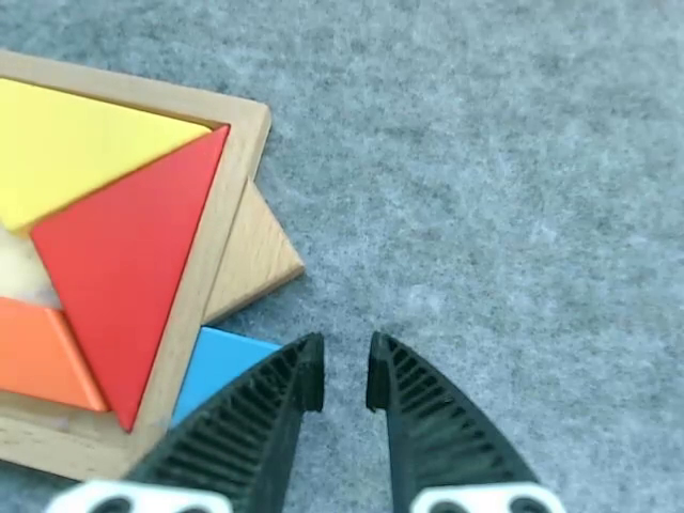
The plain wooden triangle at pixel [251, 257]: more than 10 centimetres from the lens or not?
yes
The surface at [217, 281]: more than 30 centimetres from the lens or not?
no
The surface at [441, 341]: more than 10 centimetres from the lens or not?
yes
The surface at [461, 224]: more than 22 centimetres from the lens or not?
no
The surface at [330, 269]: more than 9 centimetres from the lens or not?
yes
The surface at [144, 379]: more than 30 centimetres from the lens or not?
no
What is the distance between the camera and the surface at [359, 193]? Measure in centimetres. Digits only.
15.7
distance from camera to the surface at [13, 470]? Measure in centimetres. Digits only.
13.5
